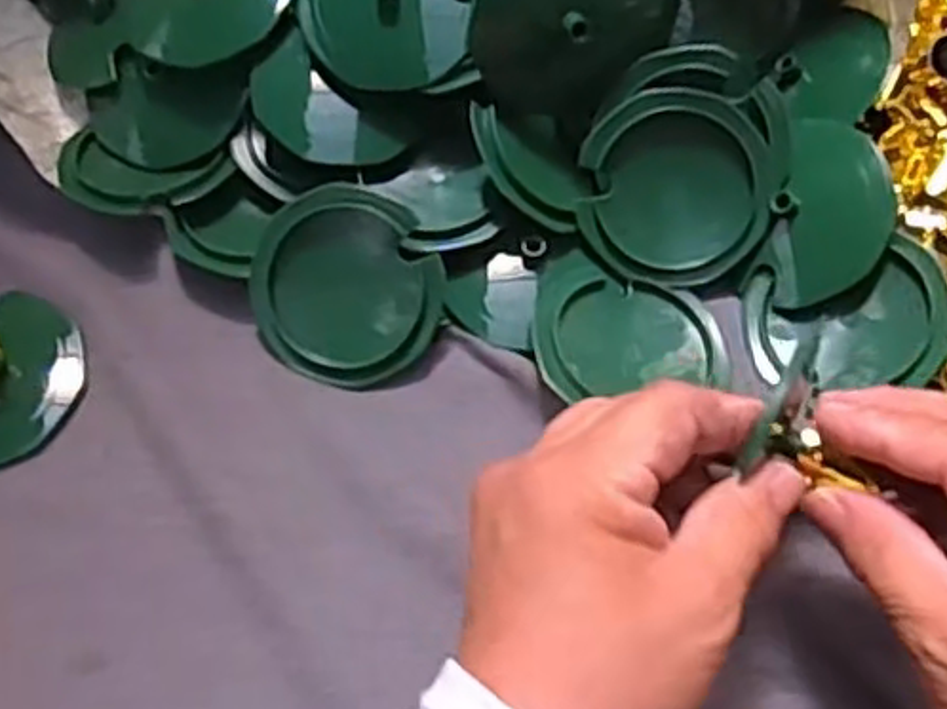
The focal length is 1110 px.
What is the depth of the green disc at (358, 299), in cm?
43.4
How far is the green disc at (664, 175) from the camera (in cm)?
43.7
